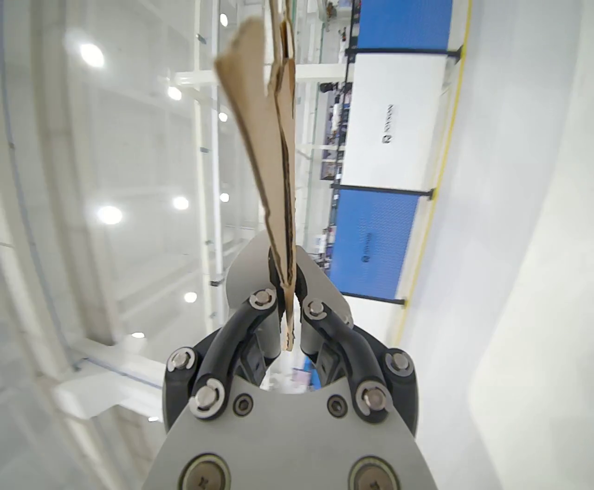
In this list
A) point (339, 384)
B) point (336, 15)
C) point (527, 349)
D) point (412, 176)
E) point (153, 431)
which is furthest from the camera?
point (336, 15)

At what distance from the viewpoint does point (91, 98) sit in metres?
2.683

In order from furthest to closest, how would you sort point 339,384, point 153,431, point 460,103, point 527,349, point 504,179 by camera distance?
point 153,431
point 460,103
point 504,179
point 527,349
point 339,384

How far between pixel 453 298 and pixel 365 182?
1564 mm

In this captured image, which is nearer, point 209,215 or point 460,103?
point 460,103

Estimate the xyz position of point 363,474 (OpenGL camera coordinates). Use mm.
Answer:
(17, -50, -46)

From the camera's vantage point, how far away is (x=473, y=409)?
0.430 metres

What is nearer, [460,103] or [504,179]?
[504,179]

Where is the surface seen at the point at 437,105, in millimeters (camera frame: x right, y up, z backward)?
(1622, 1590, -2301)

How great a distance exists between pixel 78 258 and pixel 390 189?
453.4 centimetres

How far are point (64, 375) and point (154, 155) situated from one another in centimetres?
366.1

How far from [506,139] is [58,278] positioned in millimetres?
5458

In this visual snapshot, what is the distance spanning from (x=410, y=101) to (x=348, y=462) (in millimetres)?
3129

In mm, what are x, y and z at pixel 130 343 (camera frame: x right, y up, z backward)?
(-2787, -1618, -3755)

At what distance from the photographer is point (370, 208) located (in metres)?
2.777

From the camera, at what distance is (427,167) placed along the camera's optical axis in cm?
252.0

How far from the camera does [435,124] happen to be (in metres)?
2.363

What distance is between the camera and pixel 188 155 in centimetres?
402.0

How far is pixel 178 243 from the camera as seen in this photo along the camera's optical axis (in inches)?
172.80

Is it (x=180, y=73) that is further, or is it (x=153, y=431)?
(x=153, y=431)

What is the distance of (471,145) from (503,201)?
2.387ft

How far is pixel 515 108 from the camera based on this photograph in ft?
4.269

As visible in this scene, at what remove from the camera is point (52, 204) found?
9.499ft
